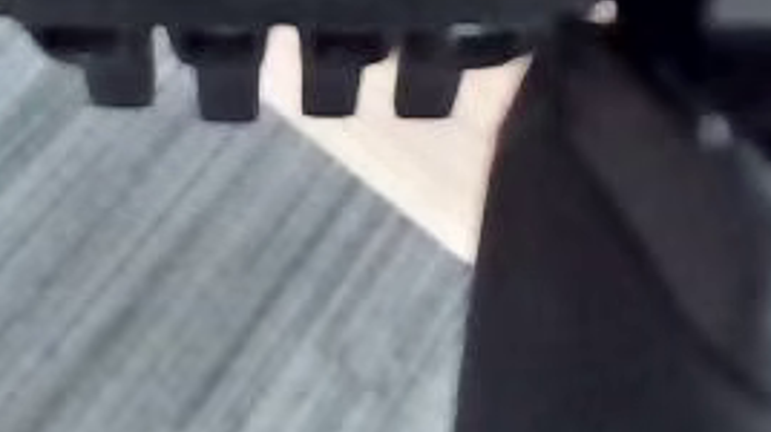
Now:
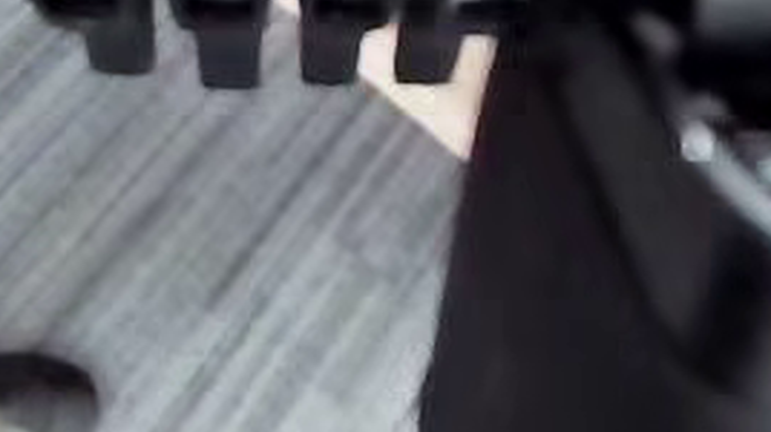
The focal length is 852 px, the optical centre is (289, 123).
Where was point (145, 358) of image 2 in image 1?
out of view
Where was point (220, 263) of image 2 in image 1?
[193, 378]
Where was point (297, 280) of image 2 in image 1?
[277, 395]
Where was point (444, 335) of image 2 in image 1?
on the gripper
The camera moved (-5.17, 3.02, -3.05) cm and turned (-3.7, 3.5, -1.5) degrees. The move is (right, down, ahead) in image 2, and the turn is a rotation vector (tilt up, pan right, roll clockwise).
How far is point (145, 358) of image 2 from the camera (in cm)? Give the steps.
Match in image 1: out of view, so can't triangulate
Depth by eye ~ 55.4 cm
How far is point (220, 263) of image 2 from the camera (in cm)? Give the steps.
Match in image 1: (193, 378)
Lens distortion: small
Corrected for the turn = (193, 378) rotated by (3.7, -3.5, 1.5) degrees = (136, 318)
Parallax in x = 136 - 220 = -84 px
Pixels from centre = 136 - 289 = -153 px
Depth = (focal length * move right - pixels from centre * move ahead) / parallax = (852 * (-5.17) - (-153) * (-3.05)) / (-84) = (-4404.84 - 466.65) / (-84) = -4871.49 / (-84) = 58.0 cm
